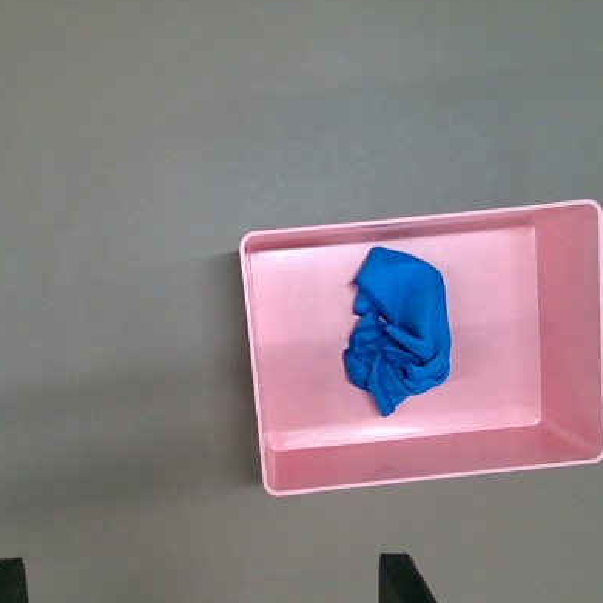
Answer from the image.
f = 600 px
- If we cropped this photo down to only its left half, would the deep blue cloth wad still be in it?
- No
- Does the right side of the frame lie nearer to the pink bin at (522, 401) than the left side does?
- Yes
